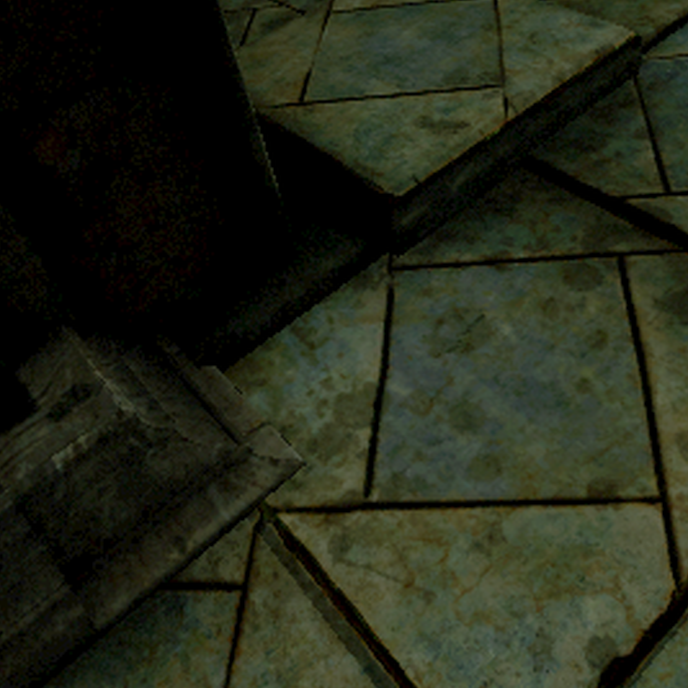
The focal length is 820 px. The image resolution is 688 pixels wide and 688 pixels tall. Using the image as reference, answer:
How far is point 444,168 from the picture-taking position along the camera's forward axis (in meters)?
1.65

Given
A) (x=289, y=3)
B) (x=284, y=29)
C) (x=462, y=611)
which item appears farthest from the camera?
(x=289, y=3)

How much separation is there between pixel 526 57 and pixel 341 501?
3.59 ft

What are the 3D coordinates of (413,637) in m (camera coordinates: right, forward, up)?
(0.10, 1.23, -0.39)

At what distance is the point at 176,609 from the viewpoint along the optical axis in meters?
1.34

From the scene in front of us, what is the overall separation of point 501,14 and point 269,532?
1368 millimetres

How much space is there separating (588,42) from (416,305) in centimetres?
79

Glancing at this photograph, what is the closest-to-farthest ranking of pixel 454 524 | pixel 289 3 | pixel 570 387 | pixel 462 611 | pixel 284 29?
pixel 462 611 → pixel 454 524 → pixel 570 387 → pixel 284 29 → pixel 289 3

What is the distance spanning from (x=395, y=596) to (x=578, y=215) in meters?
0.85

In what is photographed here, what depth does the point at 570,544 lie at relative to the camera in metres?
1.26

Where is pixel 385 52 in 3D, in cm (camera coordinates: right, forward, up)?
(10, 195, 72)

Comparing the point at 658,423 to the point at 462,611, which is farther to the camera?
the point at 658,423

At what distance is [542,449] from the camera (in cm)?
136

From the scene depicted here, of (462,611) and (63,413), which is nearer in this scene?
(462,611)

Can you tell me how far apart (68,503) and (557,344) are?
84cm

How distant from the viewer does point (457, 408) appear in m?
1.44

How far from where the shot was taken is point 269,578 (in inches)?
52.7

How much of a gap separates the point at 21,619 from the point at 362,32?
4.87ft

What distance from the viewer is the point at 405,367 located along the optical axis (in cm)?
152

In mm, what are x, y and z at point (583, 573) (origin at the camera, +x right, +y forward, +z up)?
(342, 1230, -311)

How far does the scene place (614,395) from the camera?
139cm

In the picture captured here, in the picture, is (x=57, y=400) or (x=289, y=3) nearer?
(x=57, y=400)

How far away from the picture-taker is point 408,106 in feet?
5.85
